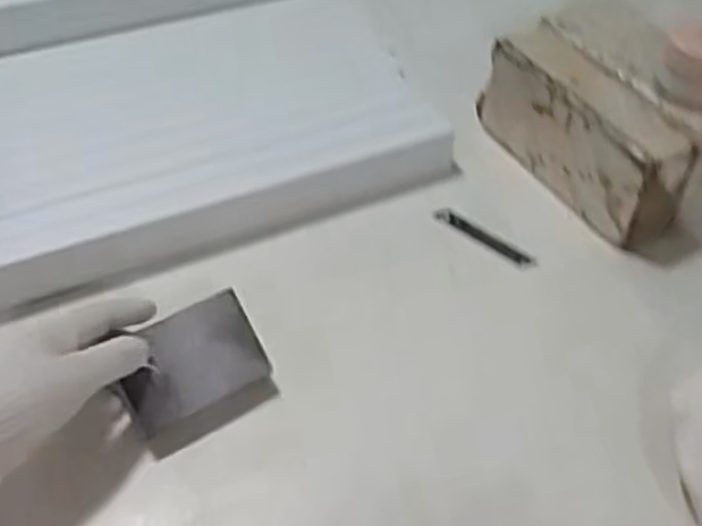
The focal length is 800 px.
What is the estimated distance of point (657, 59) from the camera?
679 mm

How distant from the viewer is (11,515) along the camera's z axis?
54.6cm

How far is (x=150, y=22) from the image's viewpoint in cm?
83.4

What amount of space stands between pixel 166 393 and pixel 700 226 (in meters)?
0.483

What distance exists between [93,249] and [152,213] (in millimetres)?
53

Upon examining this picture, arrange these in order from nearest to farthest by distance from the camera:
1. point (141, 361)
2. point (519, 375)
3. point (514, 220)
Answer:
point (141, 361)
point (519, 375)
point (514, 220)

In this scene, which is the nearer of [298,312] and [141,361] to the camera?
[141,361]

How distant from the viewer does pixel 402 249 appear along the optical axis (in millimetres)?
681

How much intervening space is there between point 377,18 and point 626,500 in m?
0.642

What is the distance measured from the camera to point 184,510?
52.5 cm

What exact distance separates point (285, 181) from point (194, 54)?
0.252 m

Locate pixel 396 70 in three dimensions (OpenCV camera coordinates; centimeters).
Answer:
(4.5, -19.1, 79.7)

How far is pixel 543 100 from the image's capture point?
0.706 meters

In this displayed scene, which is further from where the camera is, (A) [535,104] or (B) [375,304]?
(A) [535,104]

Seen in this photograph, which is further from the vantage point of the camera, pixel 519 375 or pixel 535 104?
pixel 535 104

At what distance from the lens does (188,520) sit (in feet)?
1.704

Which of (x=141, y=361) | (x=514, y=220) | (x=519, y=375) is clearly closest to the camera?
(x=141, y=361)

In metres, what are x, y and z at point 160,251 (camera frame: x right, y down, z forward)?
(-0.157, -0.010, 0.672)

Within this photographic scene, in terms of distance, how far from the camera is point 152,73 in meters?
0.822

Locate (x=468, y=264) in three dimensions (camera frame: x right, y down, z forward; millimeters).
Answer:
(101, 1, 683)

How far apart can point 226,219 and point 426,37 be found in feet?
1.355

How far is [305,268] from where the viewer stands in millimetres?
665

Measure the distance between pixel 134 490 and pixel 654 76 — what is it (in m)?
0.532
